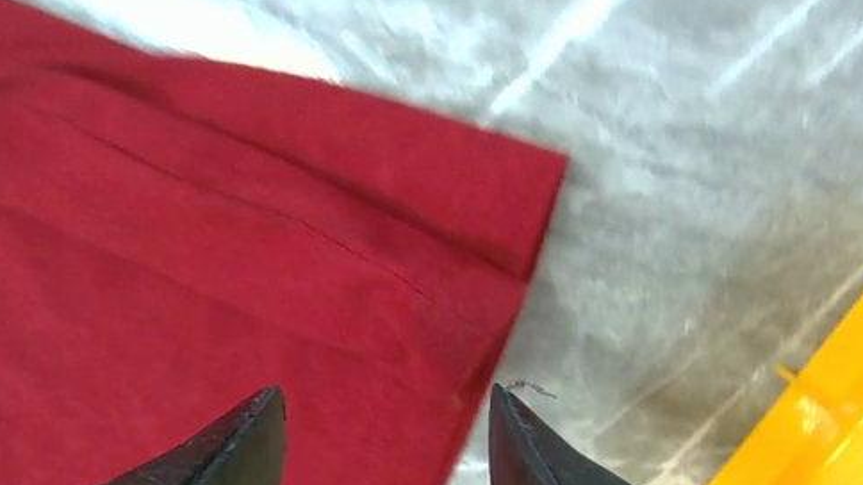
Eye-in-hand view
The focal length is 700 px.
Would shoving the yellow tray at (860, 441) leftward bring it closer to the middle of the picture?
Answer: yes
The cloth at (95, 239) should sit in the middle of the final image. Adding canvas is not allowed, only trimming: which side, left or right?
Answer: right
If you push the yellow tray at (860, 441) toward the centre of the photo, on which side of it are you, right or left?
Answer: right
